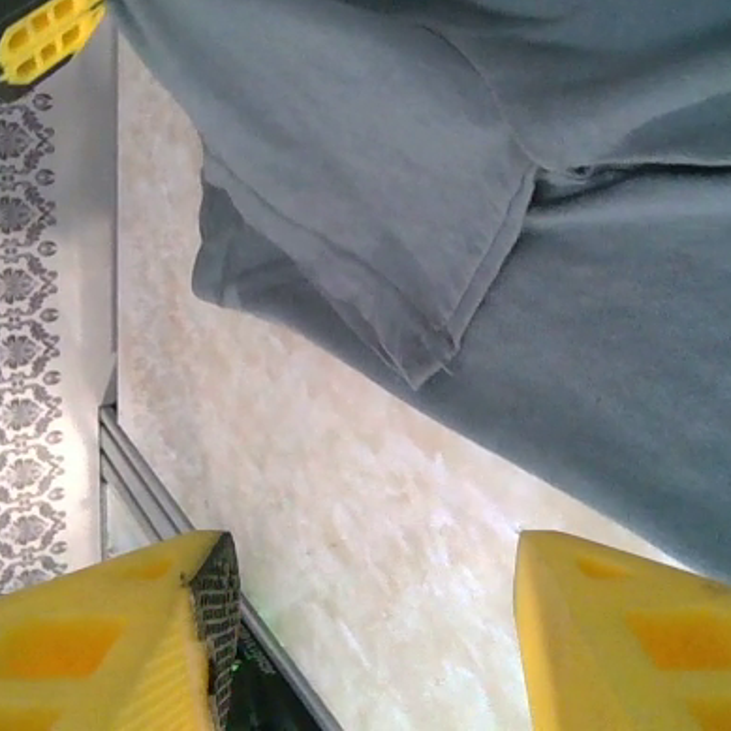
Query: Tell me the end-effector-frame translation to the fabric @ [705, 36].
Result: 8.5 centimetres right, 4.9 centimetres up, 12.6 centimetres forward
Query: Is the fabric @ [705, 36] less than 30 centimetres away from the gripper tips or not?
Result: Yes
